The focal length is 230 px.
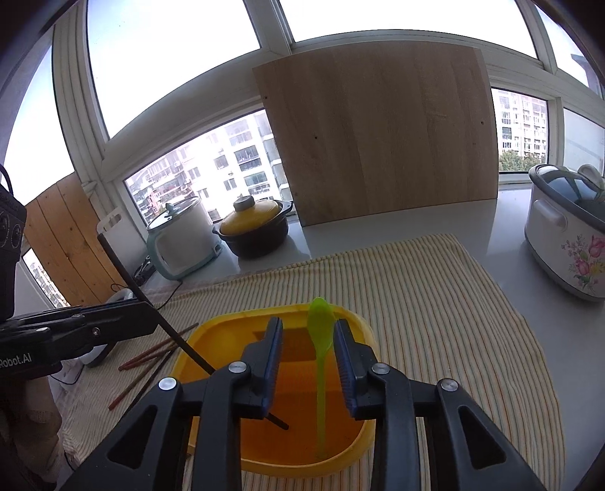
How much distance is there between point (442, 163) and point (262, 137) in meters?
0.461

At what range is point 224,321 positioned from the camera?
0.181m

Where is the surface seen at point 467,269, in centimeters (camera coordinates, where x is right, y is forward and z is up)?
(26.8, 31.5, -1.3)

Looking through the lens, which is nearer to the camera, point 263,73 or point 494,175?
point 263,73

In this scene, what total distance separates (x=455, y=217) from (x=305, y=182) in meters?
0.358

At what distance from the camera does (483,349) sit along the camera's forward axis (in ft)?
0.682

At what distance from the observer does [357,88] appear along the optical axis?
14.96 inches

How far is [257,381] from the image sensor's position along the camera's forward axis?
7.3 centimetres

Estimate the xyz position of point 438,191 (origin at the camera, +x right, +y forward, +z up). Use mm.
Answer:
(329, 485, 172)

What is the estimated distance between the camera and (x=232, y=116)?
0.485 metres

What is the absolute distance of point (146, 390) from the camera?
11.10 inches

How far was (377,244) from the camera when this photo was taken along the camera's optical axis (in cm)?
44.1

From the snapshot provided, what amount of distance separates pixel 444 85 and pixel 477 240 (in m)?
0.357

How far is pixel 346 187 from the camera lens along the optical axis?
1.684 feet

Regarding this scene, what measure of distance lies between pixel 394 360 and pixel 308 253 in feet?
0.941

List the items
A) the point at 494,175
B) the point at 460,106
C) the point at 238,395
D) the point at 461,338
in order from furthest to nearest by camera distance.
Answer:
the point at 494,175, the point at 460,106, the point at 461,338, the point at 238,395

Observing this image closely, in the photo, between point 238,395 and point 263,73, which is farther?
point 263,73
